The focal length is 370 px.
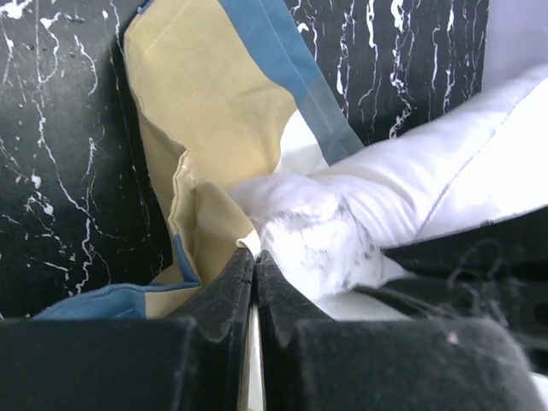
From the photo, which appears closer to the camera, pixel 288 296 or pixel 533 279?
pixel 288 296

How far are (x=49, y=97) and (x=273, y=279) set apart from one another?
23.0cm

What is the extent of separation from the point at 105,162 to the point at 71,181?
28 mm

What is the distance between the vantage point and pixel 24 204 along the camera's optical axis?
0.819 feet

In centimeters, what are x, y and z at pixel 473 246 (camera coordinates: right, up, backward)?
(8.8, -1.8, -16.7)

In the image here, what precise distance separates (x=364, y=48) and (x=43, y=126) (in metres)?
0.345

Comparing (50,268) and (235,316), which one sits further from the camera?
(50,268)

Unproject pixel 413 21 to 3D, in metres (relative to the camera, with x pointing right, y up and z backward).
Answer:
(0.177, 0.234, -0.478)

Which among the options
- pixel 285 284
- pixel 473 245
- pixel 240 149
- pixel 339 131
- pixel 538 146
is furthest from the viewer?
pixel 339 131

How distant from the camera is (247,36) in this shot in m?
0.331

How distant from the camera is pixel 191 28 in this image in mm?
298

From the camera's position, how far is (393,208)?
0.231 m

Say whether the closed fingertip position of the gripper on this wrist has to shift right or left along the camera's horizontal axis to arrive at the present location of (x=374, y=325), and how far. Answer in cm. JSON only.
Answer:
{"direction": "right", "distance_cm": 1.7}

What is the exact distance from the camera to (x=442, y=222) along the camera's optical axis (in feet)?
0.764

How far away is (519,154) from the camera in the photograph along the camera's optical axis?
0.260 metres

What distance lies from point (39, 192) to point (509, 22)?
71.9cm

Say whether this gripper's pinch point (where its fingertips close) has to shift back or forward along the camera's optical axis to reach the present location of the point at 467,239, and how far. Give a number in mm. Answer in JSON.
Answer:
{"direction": "forward", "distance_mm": 21}

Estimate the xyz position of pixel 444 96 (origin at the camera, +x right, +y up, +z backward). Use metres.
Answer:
(0.255, 0.163, -0.561)

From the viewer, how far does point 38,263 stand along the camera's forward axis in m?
0.263

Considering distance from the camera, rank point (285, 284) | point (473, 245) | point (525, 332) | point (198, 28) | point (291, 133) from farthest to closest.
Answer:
point (291, 133) → point (198, 28) → point (473, 245) → point (525, 332) → point (285, 284)

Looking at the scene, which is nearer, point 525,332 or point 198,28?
point 525,332

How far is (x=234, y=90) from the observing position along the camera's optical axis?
330mm

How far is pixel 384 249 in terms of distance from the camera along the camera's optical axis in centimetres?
19.8

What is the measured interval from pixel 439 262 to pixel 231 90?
9.10 inches

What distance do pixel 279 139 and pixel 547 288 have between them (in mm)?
263

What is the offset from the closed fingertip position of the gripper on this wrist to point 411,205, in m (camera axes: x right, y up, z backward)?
(0.094, 0.019, -0.086)

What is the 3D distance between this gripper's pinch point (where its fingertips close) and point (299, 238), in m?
0.026
